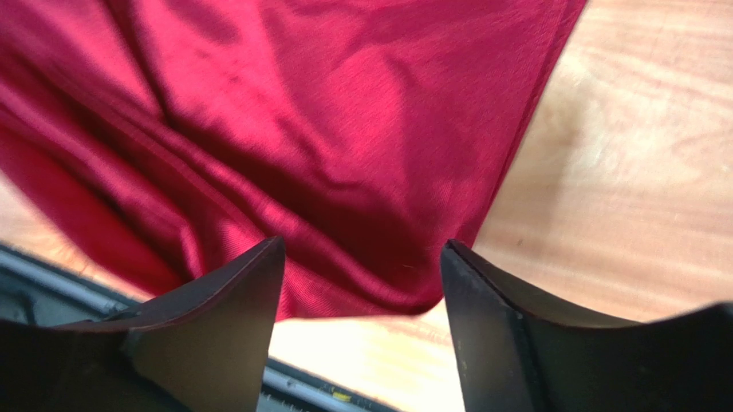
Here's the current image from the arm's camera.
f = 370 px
Right or left: which way to slide the gripper toward the cloth at pixel [301, 129]? left
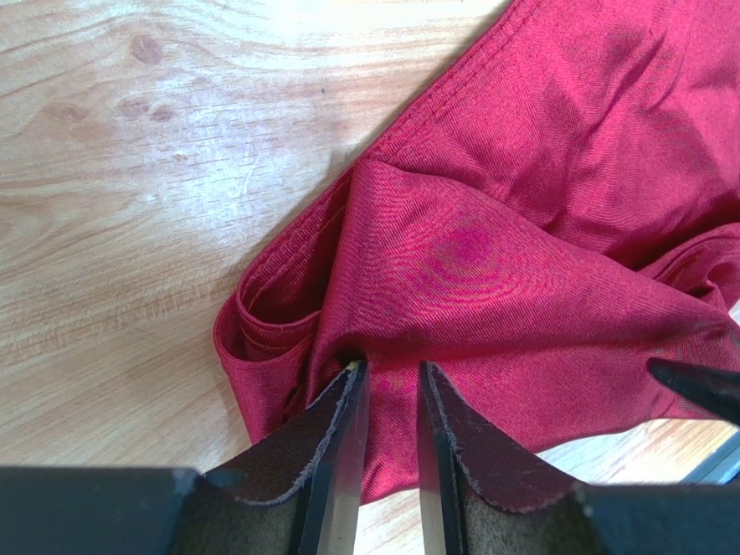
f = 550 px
Right or left: which way to slide the gripper toward the napkin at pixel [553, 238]? right
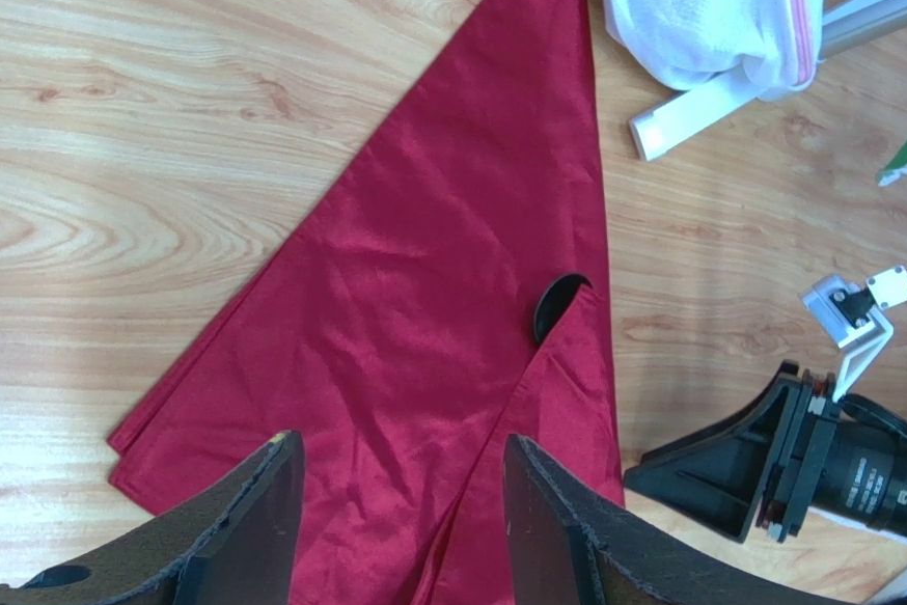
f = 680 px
Right or left: which way to slide the gripper toward the spoon? right
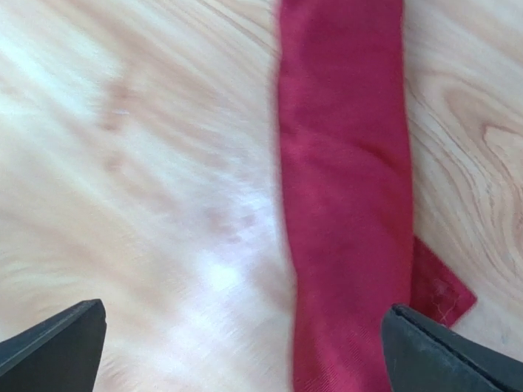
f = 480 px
Right or left: which way to slide the gripper toward the roll at pixel [341, 216]? right
